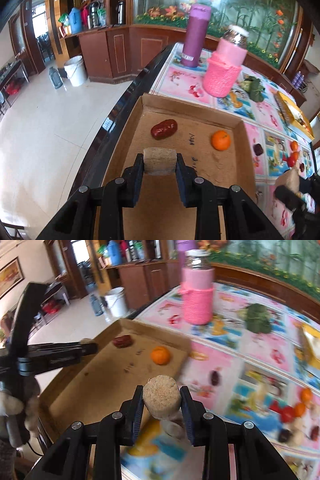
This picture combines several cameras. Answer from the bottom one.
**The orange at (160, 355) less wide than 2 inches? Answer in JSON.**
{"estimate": true}

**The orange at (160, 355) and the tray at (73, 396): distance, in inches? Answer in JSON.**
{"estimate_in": 8}

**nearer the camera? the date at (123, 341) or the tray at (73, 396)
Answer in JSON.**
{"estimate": "tray"}

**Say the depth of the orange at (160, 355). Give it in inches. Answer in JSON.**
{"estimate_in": 10}

